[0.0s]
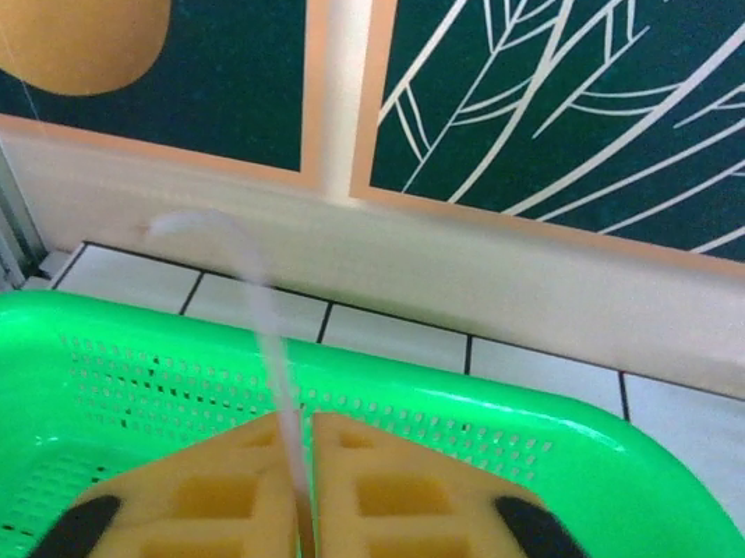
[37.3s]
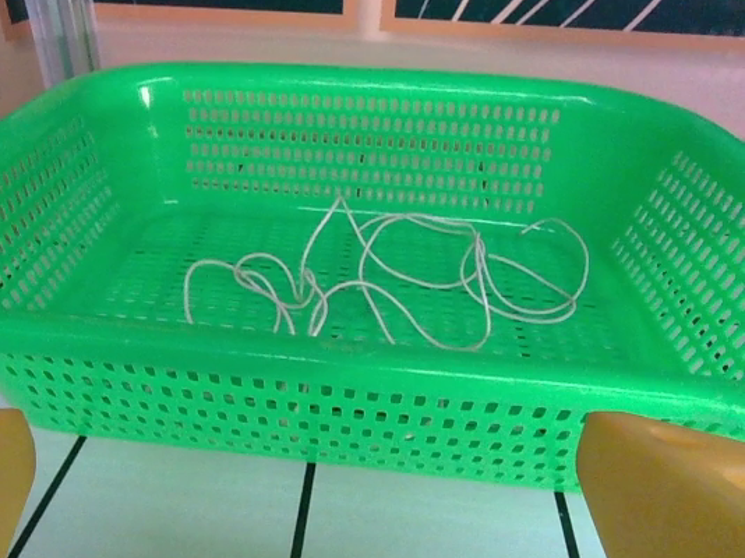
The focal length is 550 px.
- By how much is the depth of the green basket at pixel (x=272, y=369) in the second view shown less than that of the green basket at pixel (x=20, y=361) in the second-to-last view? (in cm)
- 12.8 centimeters.
